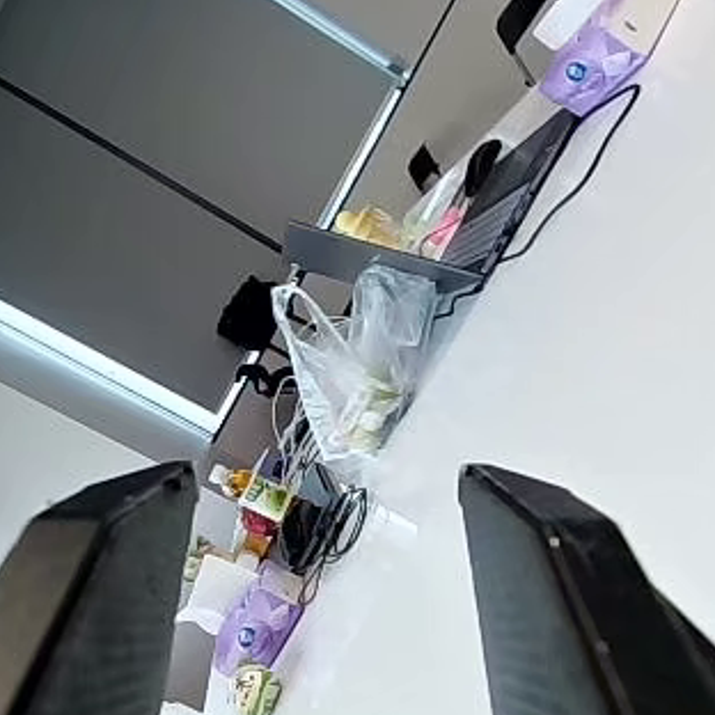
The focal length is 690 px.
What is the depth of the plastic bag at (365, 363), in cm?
87.7
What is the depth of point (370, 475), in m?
0.862
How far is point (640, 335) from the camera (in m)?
0.413
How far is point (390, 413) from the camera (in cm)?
84.4
